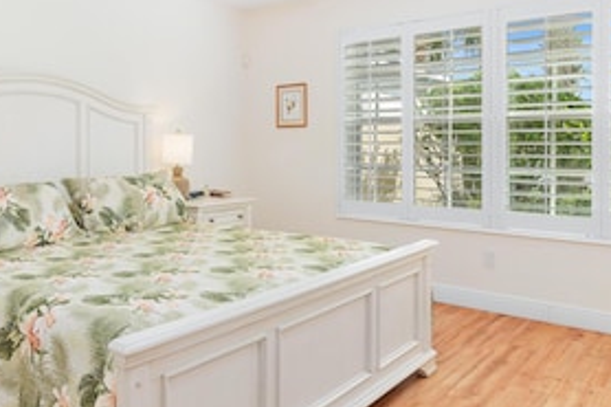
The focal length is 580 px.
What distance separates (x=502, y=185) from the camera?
4.44 meters

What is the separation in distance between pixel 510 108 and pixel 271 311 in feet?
9.44

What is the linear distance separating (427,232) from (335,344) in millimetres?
2381

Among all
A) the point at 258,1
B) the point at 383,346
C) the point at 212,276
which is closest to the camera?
the point at 212,276

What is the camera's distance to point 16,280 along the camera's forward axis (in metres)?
2.15

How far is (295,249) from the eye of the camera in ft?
9.76

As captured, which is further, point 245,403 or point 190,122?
point 190,122

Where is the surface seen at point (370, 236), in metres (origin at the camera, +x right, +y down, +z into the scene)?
(0.46, 0.24, 4.96)

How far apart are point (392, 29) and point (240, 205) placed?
181 cm

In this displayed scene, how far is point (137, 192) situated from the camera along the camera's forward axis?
11.6 feet

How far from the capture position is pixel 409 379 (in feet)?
10.6

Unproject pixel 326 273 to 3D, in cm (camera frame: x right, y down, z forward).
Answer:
(5, 27, 245)

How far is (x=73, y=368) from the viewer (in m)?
1.69

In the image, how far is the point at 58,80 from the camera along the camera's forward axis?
11.8 feet

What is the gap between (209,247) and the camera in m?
2.98

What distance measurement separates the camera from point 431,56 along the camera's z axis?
180 inches

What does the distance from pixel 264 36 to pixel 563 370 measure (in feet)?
11.2

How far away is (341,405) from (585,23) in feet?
9.67

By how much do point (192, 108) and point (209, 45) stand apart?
621mm

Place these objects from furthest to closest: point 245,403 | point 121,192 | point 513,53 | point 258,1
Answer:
1. point 258,1
2. point 513,53
3. point 121,192
4. point 245,403

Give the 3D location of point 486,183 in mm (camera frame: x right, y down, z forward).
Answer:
(1200, -168, 4479)

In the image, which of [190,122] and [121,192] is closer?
[121,192]

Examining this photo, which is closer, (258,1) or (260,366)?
(260,366)
